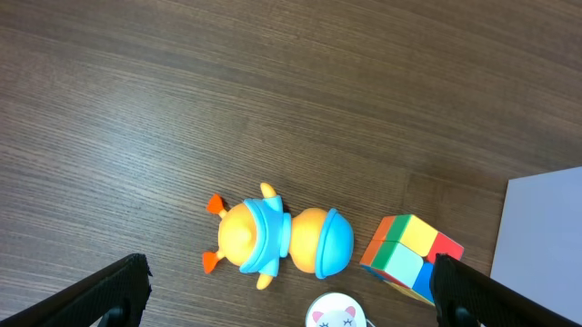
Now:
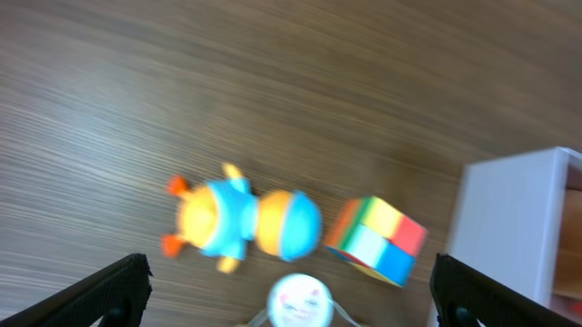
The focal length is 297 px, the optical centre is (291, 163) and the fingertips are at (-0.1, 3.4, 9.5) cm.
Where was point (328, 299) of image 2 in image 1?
[364, 318]
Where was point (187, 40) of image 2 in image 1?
[221, 65]
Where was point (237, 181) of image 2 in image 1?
[272, 199]
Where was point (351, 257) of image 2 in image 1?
[386, 275]
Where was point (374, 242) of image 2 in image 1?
[409, 260]
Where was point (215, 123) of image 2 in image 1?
[248, 142]
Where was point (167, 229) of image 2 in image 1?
[206, 246]
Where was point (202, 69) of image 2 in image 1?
[235, 92]
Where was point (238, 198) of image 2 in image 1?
[274, 216]
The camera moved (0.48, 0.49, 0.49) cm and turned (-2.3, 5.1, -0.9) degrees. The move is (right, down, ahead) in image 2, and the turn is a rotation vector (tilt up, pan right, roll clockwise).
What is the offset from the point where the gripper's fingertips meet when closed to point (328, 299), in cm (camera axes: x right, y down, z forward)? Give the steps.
In image 1: (364, 318)
Lens distortion: small
Corrected for the turn = (364, 318) rotated by (2.3, -5.1, 0.9) degrees = (333, 302)
Disparity in x = 333 - 328 = 5 px, too small to triangulate
Estimated depth ≈ 24.8 cm
Right of the camera = (x - centre x) * depth / focal length = (328 - 291) * 24.8 / 297 = 3.1 cm
Down from the camera = (y - centre y) * depth / focal length = (299 - 163) * 24.8 / 297 = 11.4 cm
From the fingertips = (right, down, depth) - fingertips = (3.1, 11.4, 24.8) - (-0.1, 3.4, 9.5) = (3.2, 8.0, 15.3) cm
Is that point where the fingertips would close? no
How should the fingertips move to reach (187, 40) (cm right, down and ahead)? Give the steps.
In image 1: (221, 65)
Lens distortion: small
Corrected for the turn = (221, 65) rotated by (2.3, -5.1, 0.9) degrees = (193, 48)
Disparity in y = 48 - 40 = 8 px, too small to triangulate
Estimated depth ≈ 27.3 cm
Right of the camera ≈ -9.6 cm
Down from the camera ≈ -11.5 cm
From the fingertips = (right, down, depth) - fingertips = (-9.6, -11.5, 27.3) - (-0.1, 3.4, 9.5) = (-9.5, -14.9, 17.8) cm
Is that point where the fingertips would close? no
